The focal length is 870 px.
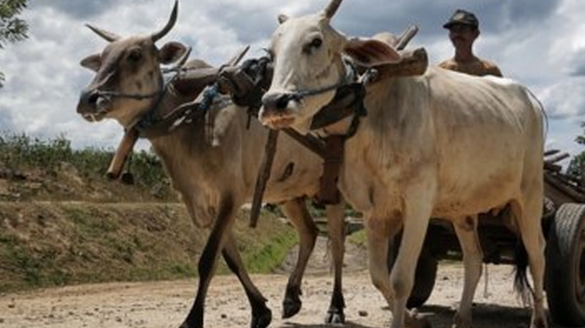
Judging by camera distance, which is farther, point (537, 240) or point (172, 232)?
point (172, 232)

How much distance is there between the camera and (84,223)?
66.4 feet

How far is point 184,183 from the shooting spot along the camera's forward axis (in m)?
8.16

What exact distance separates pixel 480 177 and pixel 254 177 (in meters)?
2.11

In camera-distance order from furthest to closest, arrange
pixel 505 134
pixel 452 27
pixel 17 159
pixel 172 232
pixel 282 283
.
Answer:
pixel 17 159
pixel 172 232
pixel 282 283
pixel 452 27
pixel 505 134

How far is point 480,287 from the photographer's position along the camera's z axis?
14.1 meters

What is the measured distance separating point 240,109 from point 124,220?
46.7ft

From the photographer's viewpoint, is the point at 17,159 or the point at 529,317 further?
the point at 17,159

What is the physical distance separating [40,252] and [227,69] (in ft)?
38.9

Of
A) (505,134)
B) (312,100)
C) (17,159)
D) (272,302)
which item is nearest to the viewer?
(312,100)

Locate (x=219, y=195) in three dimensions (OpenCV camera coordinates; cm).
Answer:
(-68, 29, 804)

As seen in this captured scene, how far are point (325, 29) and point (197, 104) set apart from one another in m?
2.17

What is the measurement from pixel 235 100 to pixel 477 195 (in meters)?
2.13

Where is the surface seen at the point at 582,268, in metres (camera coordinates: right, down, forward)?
(2.99, 1.08, 9.39)

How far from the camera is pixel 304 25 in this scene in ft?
19.7

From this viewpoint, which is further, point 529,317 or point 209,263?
point 529,317

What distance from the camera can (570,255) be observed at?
8803mm

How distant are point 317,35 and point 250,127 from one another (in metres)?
2.41

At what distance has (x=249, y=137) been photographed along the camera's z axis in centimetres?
817

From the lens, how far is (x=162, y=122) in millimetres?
7844

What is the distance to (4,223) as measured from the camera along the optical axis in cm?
1822

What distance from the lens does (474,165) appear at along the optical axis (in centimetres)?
713

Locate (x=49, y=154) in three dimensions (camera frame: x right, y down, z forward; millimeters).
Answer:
(-8671, -349, 30356)
